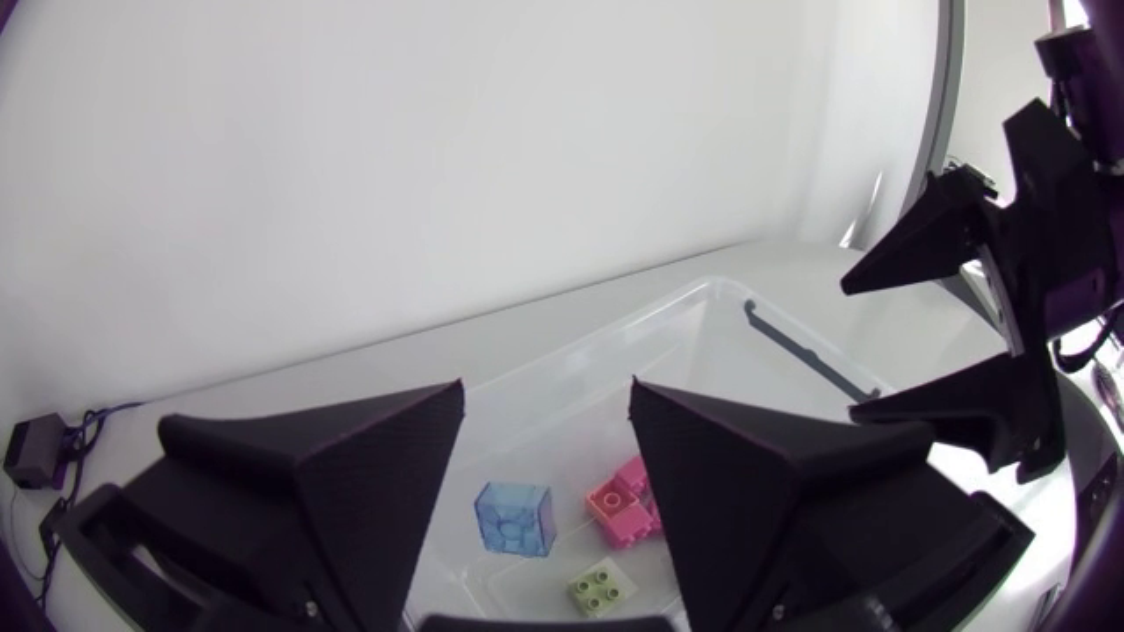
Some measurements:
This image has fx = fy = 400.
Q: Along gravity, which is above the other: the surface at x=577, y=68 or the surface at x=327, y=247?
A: the surface at x=577, y=68
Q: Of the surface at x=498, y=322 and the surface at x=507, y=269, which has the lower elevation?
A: the surface at x=498, y=322
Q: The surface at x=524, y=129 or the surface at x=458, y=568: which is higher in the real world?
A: the surface at x=524, y=129
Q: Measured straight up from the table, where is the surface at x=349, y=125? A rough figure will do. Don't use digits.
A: twenty-seven centimetres
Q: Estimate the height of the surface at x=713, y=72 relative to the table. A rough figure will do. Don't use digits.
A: thirty-one centimetres
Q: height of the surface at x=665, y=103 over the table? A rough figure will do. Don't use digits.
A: twenty-six centimetres
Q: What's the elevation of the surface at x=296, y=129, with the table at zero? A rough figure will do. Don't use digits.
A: twenty-eight centimetres
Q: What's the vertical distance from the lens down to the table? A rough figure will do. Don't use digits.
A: thirty-three centimetres
